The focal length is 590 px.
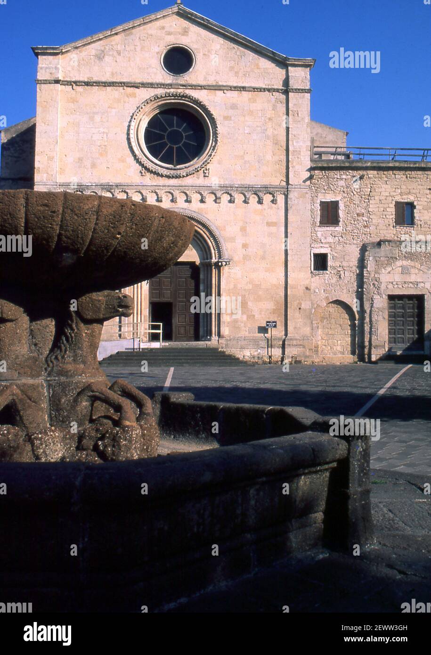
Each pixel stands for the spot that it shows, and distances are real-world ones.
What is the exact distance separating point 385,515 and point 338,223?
65.1 ft

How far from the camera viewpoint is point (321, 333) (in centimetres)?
2311

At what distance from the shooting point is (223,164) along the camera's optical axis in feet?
74.2

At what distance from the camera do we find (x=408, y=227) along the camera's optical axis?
23.2 m

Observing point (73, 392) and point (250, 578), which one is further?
point (73, 392)

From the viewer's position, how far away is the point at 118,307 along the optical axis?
14.5 ft

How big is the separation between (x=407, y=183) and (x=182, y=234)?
2118 centimetres

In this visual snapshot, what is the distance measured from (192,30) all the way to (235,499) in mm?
23410

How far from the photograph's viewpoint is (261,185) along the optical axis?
22500 mm

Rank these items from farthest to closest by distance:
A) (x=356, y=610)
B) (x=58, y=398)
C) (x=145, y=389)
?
(x=145, y=389), (x=58, y=398), (x=356, y=610)

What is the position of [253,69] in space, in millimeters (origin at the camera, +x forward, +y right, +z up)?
(22891, 1462, 10021)

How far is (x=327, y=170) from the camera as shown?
23109 millimetres

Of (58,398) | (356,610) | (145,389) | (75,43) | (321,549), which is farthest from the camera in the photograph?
(75,43)

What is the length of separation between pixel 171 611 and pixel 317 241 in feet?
70.2

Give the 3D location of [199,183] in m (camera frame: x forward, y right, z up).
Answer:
(22.52, -0.61, 5.49)

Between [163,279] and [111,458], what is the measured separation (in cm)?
1994

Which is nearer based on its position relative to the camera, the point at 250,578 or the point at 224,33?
the point at 250,578

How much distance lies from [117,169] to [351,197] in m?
9.10

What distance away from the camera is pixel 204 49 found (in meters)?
22.8

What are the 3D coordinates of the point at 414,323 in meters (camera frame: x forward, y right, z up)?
(23.20, 7.83, 0.14)

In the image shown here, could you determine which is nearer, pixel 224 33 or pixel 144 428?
pixel 144 428

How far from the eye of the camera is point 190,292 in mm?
23406

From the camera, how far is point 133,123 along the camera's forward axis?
2227 centimetres
